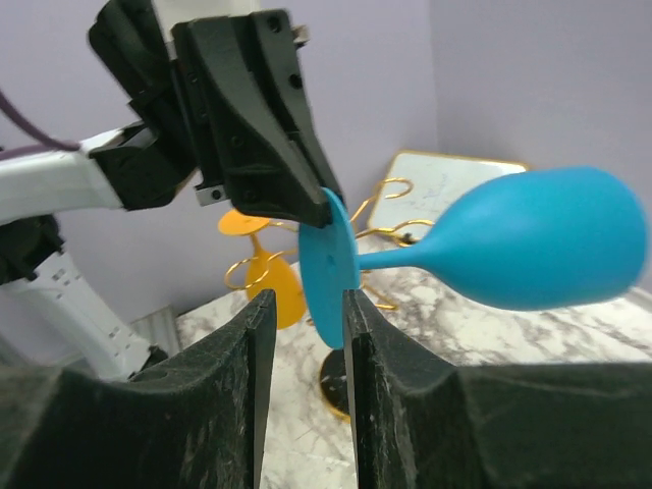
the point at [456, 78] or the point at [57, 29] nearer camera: point at [57, 29]
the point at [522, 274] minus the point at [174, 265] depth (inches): -25.7
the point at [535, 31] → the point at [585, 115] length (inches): 6.4
